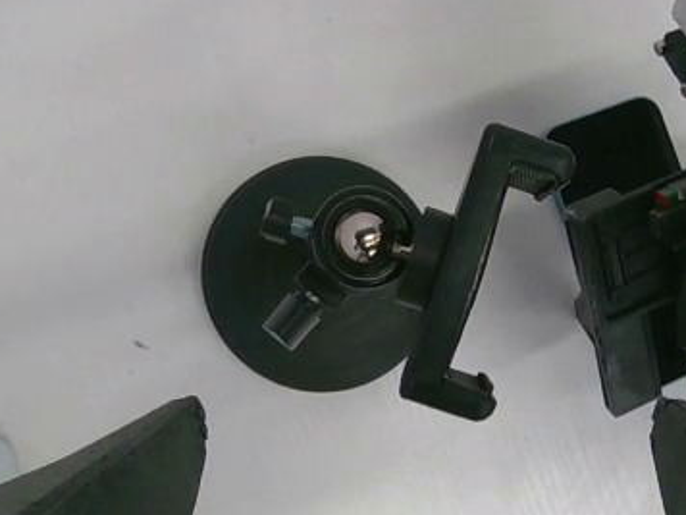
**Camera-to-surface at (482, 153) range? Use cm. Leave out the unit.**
18.9

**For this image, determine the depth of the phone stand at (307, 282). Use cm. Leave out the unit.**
22.6

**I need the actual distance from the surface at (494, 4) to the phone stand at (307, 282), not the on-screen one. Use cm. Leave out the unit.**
23.1

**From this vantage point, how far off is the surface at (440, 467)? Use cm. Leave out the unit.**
36.9

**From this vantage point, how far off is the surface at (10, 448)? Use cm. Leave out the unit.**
35.3

